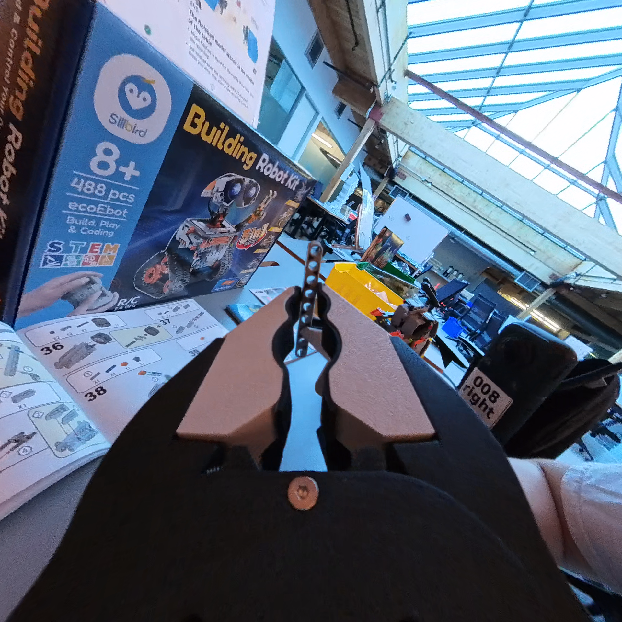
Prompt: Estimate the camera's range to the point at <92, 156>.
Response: About 6.2 in.

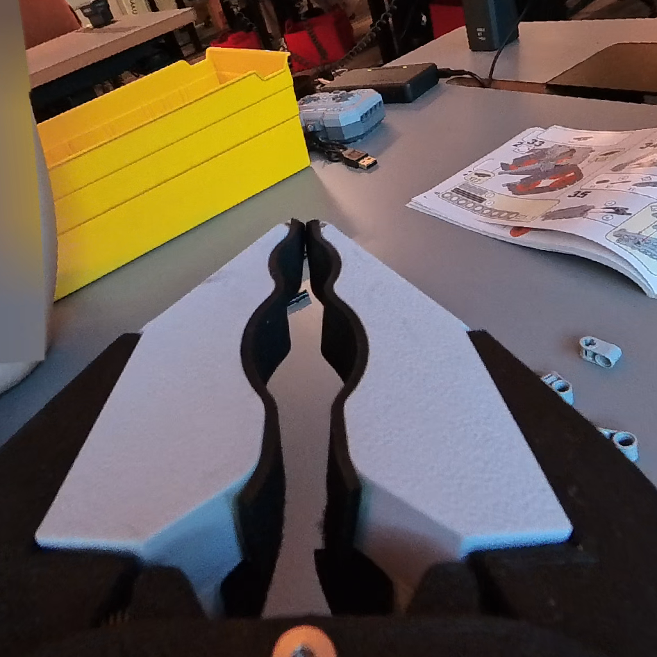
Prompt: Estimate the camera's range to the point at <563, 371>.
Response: About 9.7 in.

